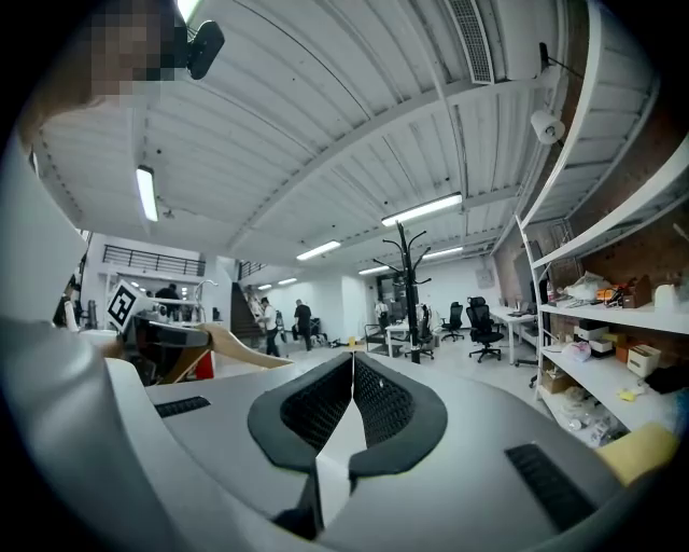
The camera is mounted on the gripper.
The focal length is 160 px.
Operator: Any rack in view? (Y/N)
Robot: Y.
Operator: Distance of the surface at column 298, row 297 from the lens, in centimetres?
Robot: 578 cm.
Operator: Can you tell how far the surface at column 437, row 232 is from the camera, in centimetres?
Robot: 377 cm.
